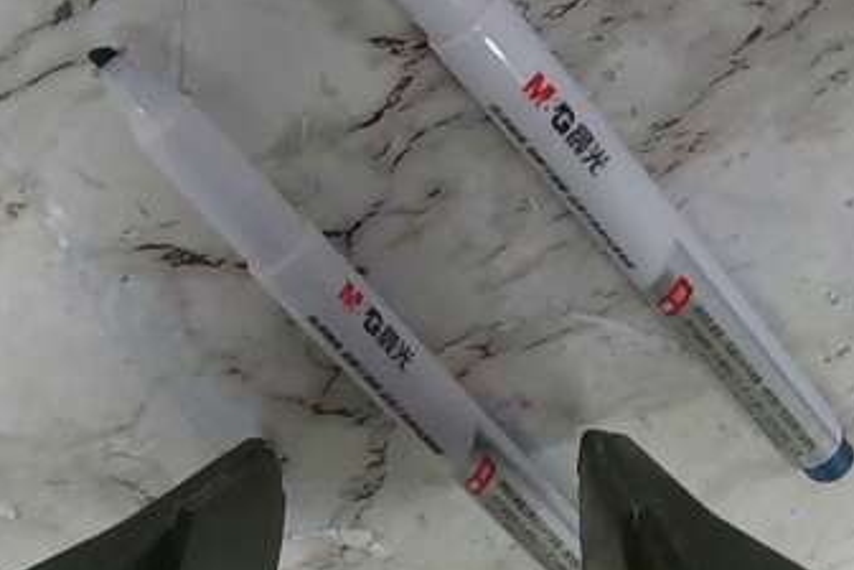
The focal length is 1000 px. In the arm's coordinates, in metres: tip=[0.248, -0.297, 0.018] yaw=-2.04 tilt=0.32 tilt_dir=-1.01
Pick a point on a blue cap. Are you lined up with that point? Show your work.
Blue cap: pixel (840, 461)
Going straight down, the gripper lands at: (426, 452)
Offset right in the image ≈ 0.065 m
Offset up in the image ≈ -0.007 m
Image right, in the arm's axes = (cos(yaw), sin(yaw)) = (cos(-2.04), sin(-2.04)) = (-0.452, -0.892)
Image up, in the arm's axes = (-sin(yaw), cos(yaw)) = (0.892, -0.452)
Move = offset right × image right + offset up × image up = 0.065 × (-0.452, -0.892) + (-0.007) × (0.892, -0.452) = (-0.036, -0.055) m
Target = tip + move = (0.248, -0.297) + (-0.036, -0.055) = (0.212, -0.352) m
Distance to move = √((-0.036)² + (-0.055)²) = 0.066 m
Lined up (within 0.02 m)? 0.066 ≥ 0.02, so no
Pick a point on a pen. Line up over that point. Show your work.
Pen: pixel (479, 34)
Going straight down, the gripper lands at: (426, 452)
Offset right in the image ≈ 0.006 m
Offset up in the image ≈ 0.065 m
Image right, in the arm's axes = (cos(yaw), sin(yaw)) = (cos(-2.04), sin(-2.04)) = (-0.452, -0.892)
Image up, in the arm's axes = (-sin(yaw), cos(yaw)) = (0.892, -0.452)
Move = offset right × image right + offset up × image up = 0.006 × (-0.452, -0.892) + 0.065 × (0.892, -0.452) = (0.055, -0.035) m
Target = tip + move = (0.248, -0.297) + (0.055, -0.035) = (0.303, -0.332) m
Distance to move = √(0.055² + (-0.035)²) = 0.065 m
Lined up before the move (within 0.02 m)? 0.065 ≥ 0.02, so no
